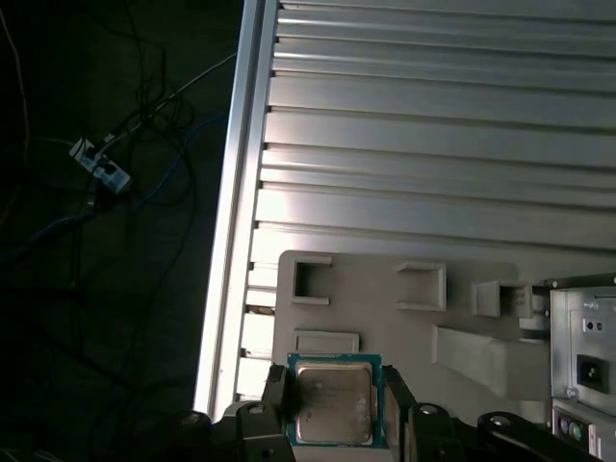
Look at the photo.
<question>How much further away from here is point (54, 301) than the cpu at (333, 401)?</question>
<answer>1.054 metres</answer>
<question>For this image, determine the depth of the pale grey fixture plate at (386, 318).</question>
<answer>0.341 metres</answer>
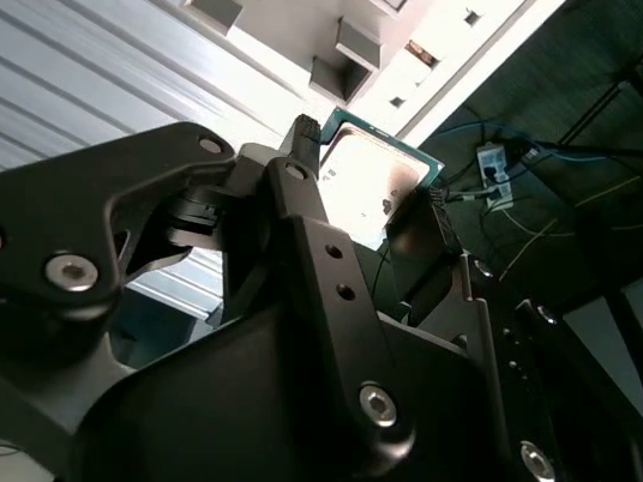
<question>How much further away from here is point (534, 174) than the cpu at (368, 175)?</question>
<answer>1.211 metres</answer>
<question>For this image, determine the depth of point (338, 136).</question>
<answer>0.136 metres</answer>
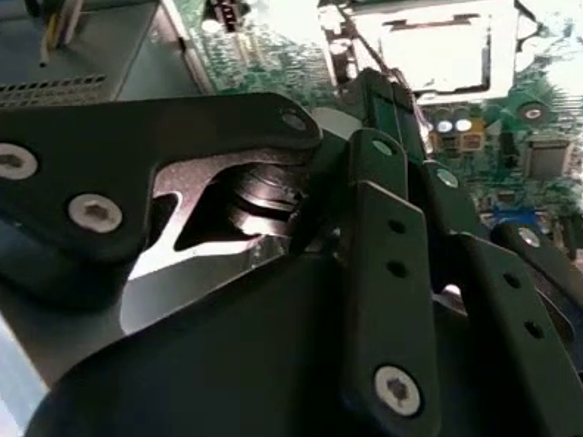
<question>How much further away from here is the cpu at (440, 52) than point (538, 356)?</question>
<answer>0.112 metres</answer>
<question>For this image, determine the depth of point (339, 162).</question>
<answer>0.124 metres</answer>
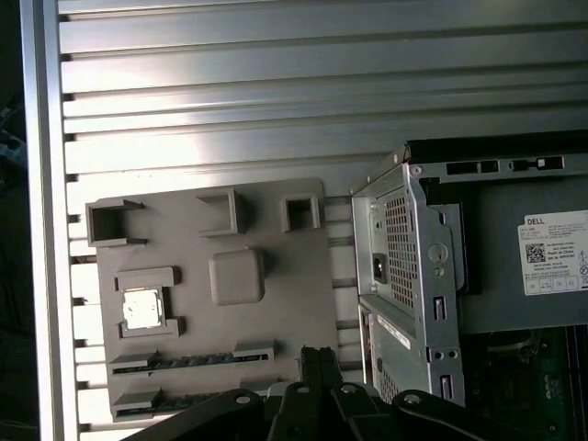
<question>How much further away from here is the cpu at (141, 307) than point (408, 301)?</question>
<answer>0.082 metres</answer>
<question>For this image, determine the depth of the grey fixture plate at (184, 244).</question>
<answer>0.342 metres</answer>
